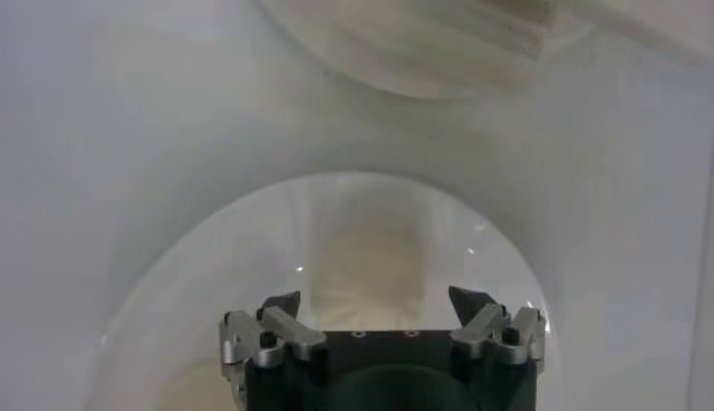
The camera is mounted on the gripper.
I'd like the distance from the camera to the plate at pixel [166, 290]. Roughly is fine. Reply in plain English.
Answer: I'd estimate 21 cm.
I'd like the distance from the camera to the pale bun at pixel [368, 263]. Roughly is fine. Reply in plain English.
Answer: I'd estimate 25 cm.
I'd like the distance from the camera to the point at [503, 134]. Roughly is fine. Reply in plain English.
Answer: I'd estimate 28 cm.
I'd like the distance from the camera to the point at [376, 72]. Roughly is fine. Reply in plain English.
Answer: I'd estimate 25 cm.
